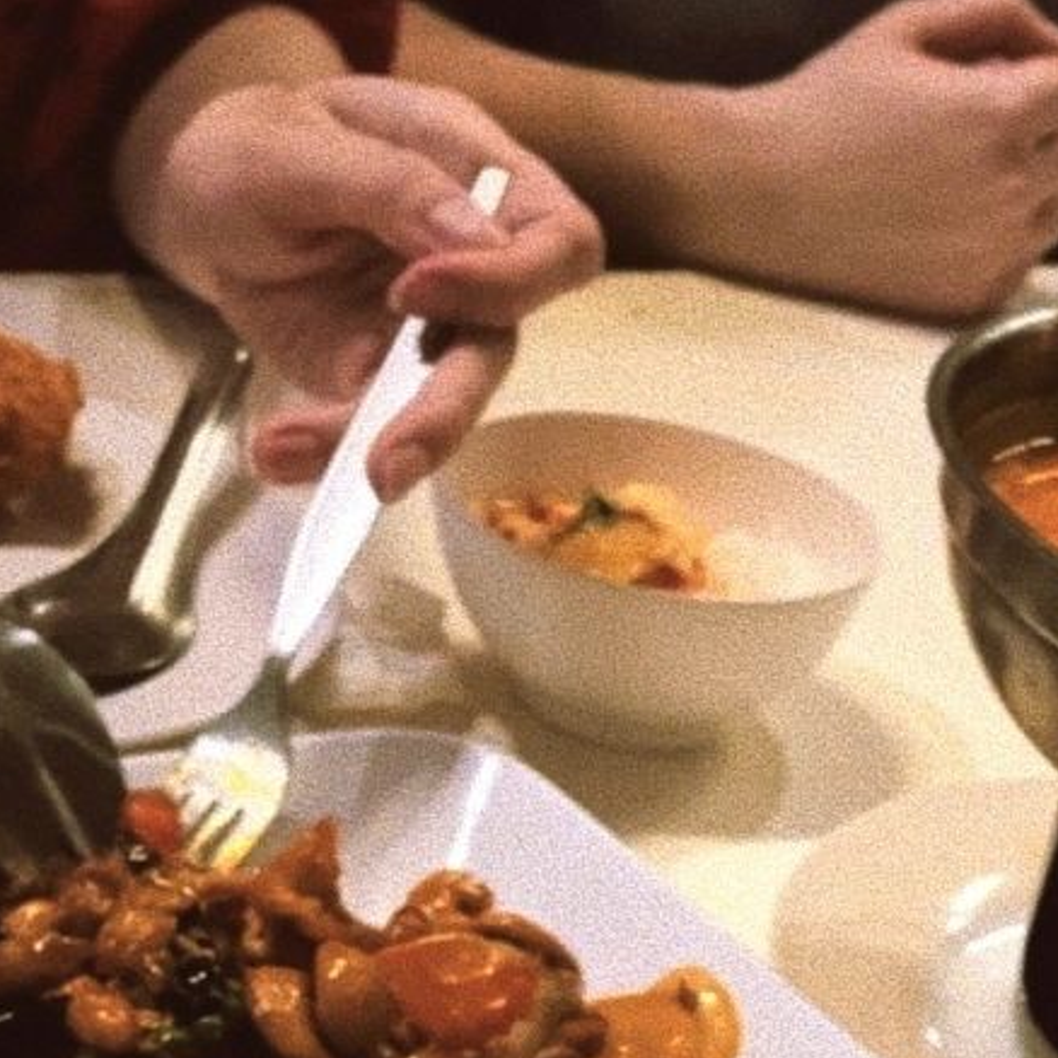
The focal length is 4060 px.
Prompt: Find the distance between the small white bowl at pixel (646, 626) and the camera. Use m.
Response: 0.933

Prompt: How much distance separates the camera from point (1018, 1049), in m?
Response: 0.871

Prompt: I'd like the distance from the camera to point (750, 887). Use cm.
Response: 93.1

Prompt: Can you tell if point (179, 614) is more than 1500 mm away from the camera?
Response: no

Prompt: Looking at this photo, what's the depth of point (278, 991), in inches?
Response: 31.4

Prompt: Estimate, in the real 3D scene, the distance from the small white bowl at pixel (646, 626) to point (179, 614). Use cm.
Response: 11.6

